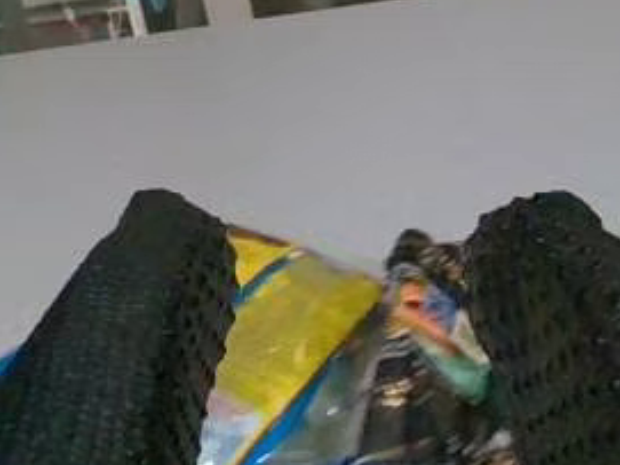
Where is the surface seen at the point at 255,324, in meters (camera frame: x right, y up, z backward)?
(-0.017, -0.028, -0.289)

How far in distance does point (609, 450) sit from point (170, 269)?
0.039m

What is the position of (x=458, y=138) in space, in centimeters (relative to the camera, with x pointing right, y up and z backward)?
(6.9, 4.4, -43.2)

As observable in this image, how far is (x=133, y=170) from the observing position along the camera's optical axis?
0.471m

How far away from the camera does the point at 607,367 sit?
72 mm

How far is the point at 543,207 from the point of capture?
97 millimetres

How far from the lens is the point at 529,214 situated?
0.095m

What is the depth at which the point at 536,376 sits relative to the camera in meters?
0.089

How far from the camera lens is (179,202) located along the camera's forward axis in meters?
0.100

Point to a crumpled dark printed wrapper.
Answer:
(440, 395)

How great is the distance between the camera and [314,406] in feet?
0.865

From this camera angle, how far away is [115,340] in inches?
2.78
